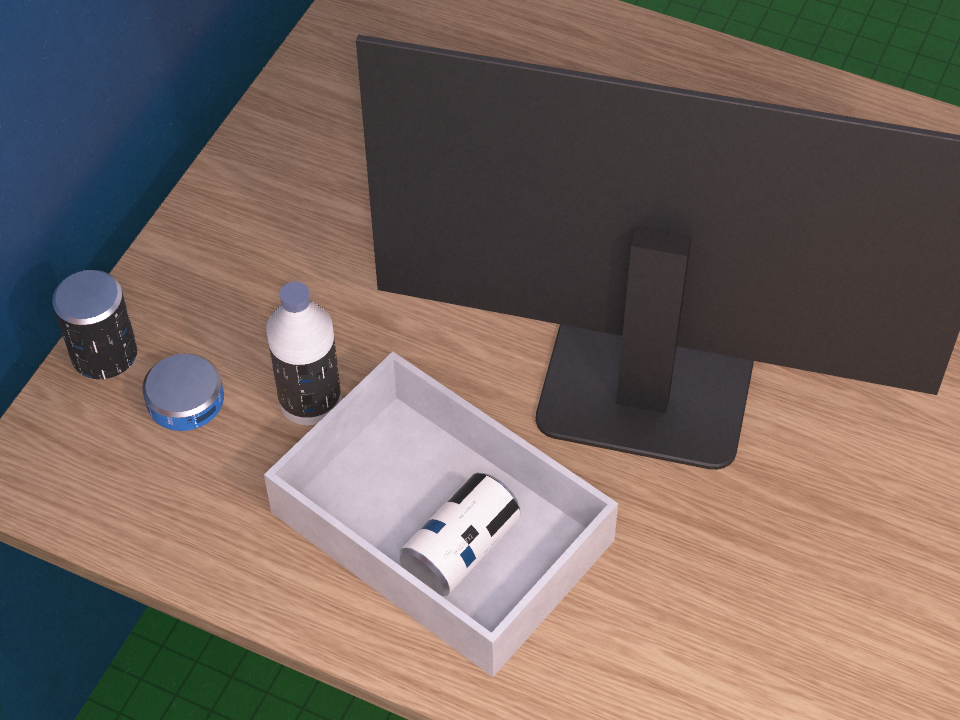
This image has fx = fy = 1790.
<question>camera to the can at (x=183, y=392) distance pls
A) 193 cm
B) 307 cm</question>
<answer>A</answer>
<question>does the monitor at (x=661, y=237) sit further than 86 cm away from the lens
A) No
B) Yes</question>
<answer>B</answer>
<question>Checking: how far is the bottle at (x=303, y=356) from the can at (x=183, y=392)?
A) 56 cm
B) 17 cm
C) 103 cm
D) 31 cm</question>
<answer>B</answer>
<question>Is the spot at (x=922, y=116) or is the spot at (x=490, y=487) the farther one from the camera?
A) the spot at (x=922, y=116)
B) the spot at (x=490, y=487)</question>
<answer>A</answer>
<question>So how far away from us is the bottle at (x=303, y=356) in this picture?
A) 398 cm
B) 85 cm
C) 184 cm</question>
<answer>C</answer>
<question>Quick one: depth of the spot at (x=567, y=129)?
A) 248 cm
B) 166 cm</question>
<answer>B</answer>
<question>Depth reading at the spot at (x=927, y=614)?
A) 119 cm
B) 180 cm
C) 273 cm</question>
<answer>B</answer>
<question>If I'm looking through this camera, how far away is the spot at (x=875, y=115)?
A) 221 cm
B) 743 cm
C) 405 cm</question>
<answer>A</answer>
